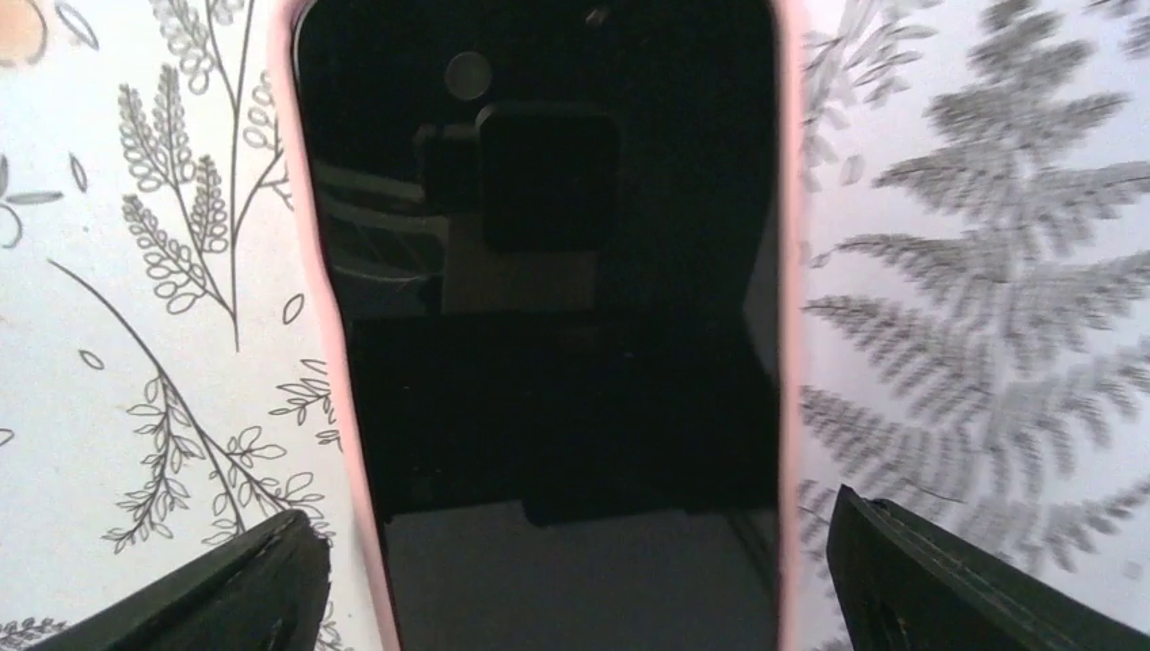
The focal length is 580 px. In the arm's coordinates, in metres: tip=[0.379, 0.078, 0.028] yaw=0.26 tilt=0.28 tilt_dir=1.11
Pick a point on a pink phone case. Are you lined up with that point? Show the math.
Pink phone case: pixel (792, 332)
Going straight down, the gripper lands at: (575, 492)
Gap right in the picture ≈ 0.041 m
Gap up in the picture ≈ 0.029 m
Picture right, in the arm's axes = (cos(yaw), sin(yaw)) = (cos(0.26), sin(0.26)) = (0.966, 0.257)
Picture up, in the arm's axes = (-sin(yaw), cos(yaw)) = (-0.257, 0.966)
Move = gap right × picture right + gap up × picture up = 0.041 × (0.966, 0.257) + 0.029 × (-0.257, 0.966) = (0.032, 0.039) m
New position = tip + move = (0.379, 0.078) + (0.032, 0.039) = (0.411, 0.117) m
Distance to move = √(0.032² + 0.039²) = 0.050 m
Lined up (within 0.02 m)? 0.050 ≥ 0.02, so no
